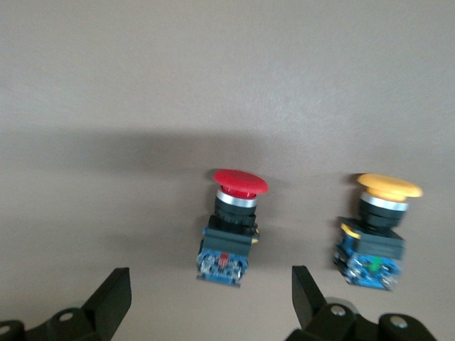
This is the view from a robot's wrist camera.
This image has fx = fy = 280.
**If I'm looking through this camera, how far away is the red-capped push button located at (239, 184)?**
As far as I can tell, the red-capped push button located at (239, 184) is 7 in from the camera.

**In this image, how far are the gripper's fingertips from the yellow-orange-capped button located at (386, 187)?**
The yellow-orange-capped button located at (386, 187) is located 5 in from the end effector's fingertips.

**Please tell me if, in the camera image, the end effector must shift up or down to be aimed at the red-capped push button located at (239, 184).**
For the jaws to point directly at the red-capped push button located at (239, 184), the camera frame direction is up.

